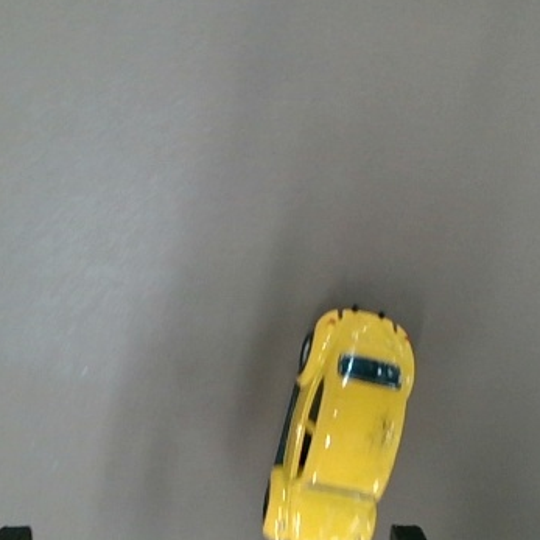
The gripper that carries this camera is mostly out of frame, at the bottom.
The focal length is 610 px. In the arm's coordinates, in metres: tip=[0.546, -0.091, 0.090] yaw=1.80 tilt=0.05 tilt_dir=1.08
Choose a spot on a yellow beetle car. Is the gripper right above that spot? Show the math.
Yellow beetle car: pixel (344, 424)
Spot straight below the gripper: (218, 423)
Offset right in the image ≈ 0.049 m
Offset up in the image ≈ 0.009 m
Image right, in the arm's axes = (cos(yaw), sin(yaw)) = (cos(1.80), sin(1.80)) = (-0.227, 0.974)
Image up, in the arm's axes = (-sin(yaw), cos(yaw)) = (-0.974, -0.227)
Move = offset right * image right + offset up * image up = 0.049 * (-0.227, 0.974) + 0.009 * (-0.974, -0.227) = (-0.020, 0.046) m
New position = tip + move = (0.546, -0.091) + (-0.020, 0.046) = (0.526, -0.045) m
Length of the move = sqrt((-0.020)^2 + 0.046^2) = 0.050 m
Lined up (within 0.02 m)? 0.050 >= 0.02, so no
